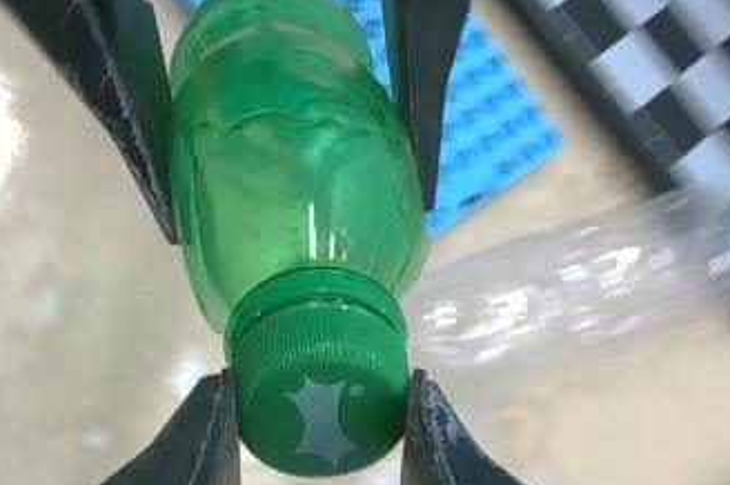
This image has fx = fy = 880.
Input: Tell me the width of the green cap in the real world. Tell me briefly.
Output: For the green cap, the width is 2.8 centimetres.
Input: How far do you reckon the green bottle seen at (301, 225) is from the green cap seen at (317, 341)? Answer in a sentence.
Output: The distance of the green bottle seen at (301, 225) from the green cap seen at (317, 341) is about 3.1 centimetres.
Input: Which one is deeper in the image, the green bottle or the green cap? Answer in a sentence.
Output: Of the green cap and the green bottle, the more remote from the camera is the green bottle.
